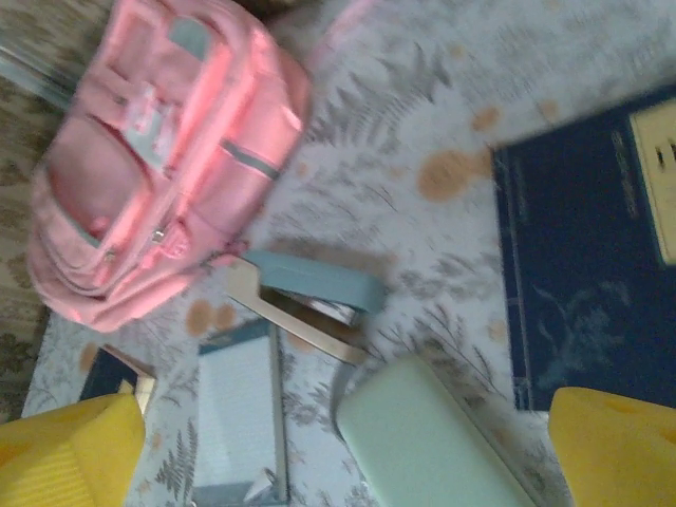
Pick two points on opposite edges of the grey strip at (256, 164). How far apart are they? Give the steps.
True size ≈ 6.7 cm
Edges: (221, 143), (277, 177)
Size in pixels = √((277 - 221)² + (177 - 143)²) = 66 px
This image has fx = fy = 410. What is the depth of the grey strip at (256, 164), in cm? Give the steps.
Depth = focal length · true size / size in pixels = 410 · 6.7 / 66 = 41.6 cm
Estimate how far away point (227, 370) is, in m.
0.378
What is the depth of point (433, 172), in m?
0.338
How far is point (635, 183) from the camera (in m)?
0.234
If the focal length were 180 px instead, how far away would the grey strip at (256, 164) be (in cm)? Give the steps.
Depth = focal length · true size / size in pixels = 180 · 6.7 / 66 = 18.3 cm
